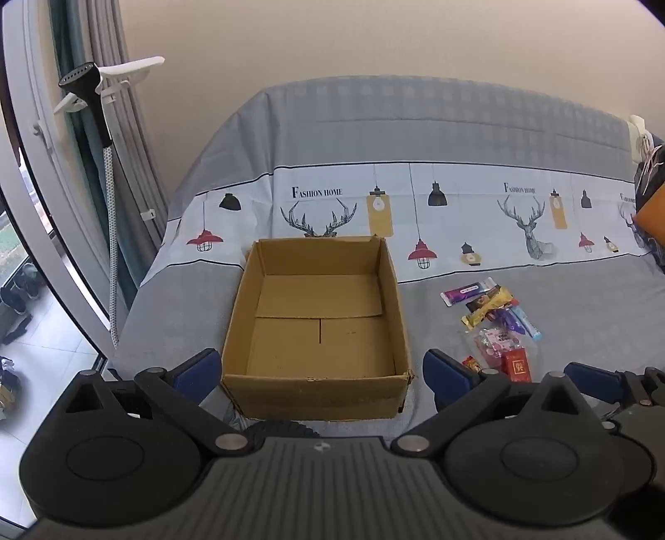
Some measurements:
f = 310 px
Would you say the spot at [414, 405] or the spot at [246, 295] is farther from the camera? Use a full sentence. In terms of distance to the camera, between the spot at [414, 405] and the spot at [246, 295] the larger belongs to the spot at [246, 295].
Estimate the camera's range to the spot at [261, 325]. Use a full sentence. The distance from the camera to the spot at [261, 325] comes out to 62.5 cm.
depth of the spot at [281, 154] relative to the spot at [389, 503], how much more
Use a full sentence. The extra depth of the spot at [281, 154] over the spot at [389, 503] is 72.5 cm.
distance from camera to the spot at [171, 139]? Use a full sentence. The distance from the camera to the spot at [171, 139] is 97.7 cm.
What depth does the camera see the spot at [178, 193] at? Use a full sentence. Measured from the camera, the spot at [178, 193] is 83.1 cm away.
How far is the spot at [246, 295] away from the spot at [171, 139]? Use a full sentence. The estimated distance from the spot at [171, 139] to the spot at [246, 295] is 80.4 cm.
